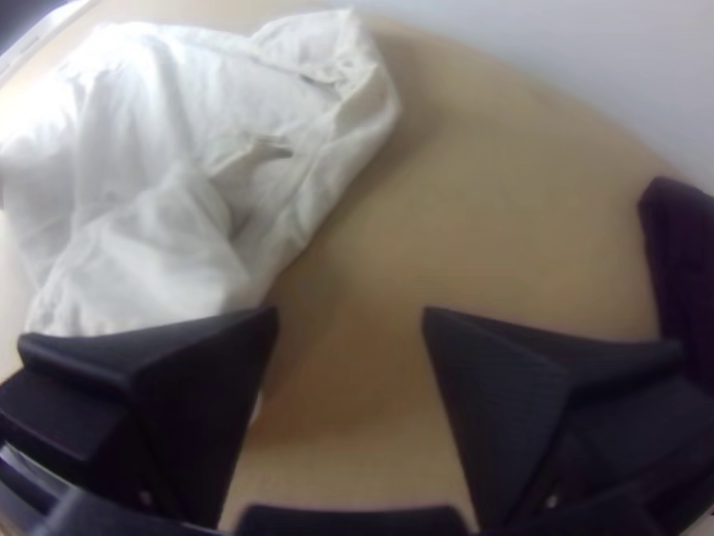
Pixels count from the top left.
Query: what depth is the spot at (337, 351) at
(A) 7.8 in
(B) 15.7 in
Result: A
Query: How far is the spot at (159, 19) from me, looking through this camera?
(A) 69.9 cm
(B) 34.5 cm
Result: B
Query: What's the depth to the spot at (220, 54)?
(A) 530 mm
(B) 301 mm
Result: B
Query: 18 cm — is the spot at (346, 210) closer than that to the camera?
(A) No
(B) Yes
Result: A
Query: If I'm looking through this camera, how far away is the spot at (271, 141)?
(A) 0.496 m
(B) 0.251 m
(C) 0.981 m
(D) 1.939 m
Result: B
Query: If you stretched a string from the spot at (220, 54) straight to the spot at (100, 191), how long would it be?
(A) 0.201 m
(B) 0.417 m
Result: A
